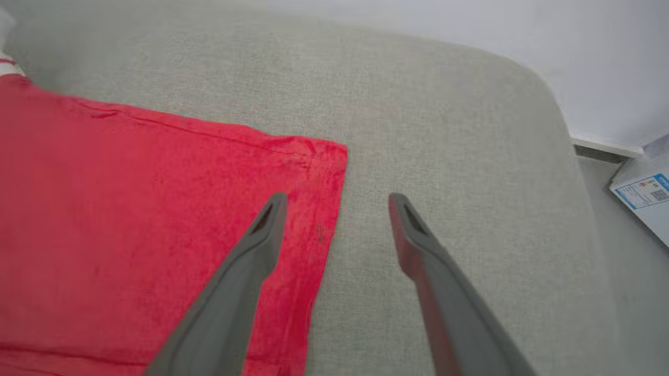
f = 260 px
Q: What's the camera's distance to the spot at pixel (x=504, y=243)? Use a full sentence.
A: The range from the camera to the spot at pixel (x=504, y=243) is 21.2 cm.
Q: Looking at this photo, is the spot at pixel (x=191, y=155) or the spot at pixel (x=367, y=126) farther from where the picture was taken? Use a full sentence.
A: Looking at the spot at pixel (x=191, y=155) and the spot at pixel (x=367, y=126), the one further back is the spot at pixel (x=367, y=126).
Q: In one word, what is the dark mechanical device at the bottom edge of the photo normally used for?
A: Gripping
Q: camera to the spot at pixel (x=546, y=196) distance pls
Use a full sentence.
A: The spot at pixel (x=546, y=196) has a depth from the camera of 24.0 cm.
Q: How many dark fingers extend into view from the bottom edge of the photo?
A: Two
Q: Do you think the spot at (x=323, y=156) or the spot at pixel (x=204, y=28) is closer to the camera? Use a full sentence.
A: Of the spot at (x=323, y=156) and the spot at pixel (x=204, y=28), the camera is closer to the spot at (x=323, y=156).
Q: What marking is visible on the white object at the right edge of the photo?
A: A blue and white label
